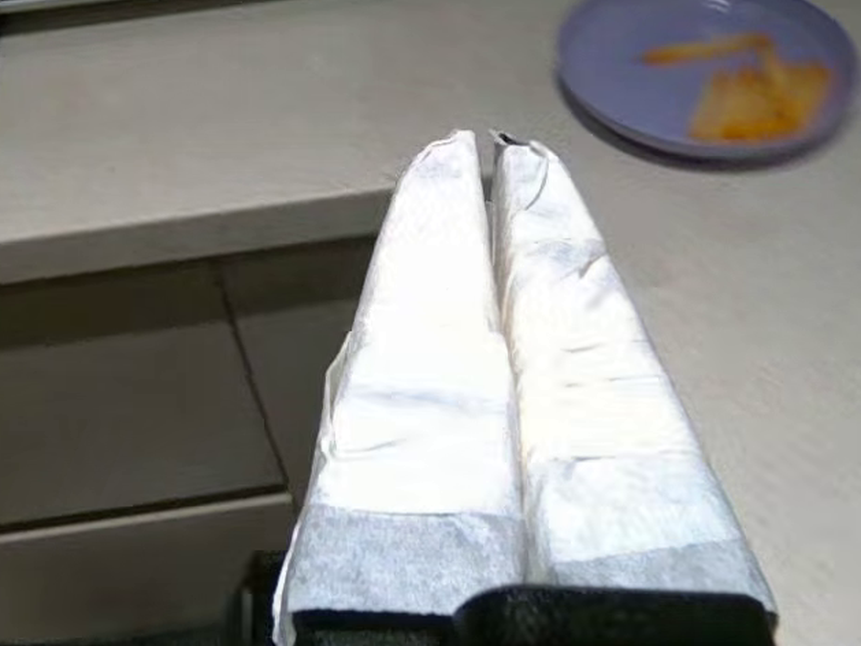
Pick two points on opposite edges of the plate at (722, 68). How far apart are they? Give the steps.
Physical span ≈ 19.6 cm
Opposite edges: (558, 43), (856, 89)
Apparent span = √((856 - 558)² + (89 - 43)²) = 302 px
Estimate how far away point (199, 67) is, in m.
0.667
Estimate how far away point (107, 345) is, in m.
0.646
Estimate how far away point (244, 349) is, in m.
0.670
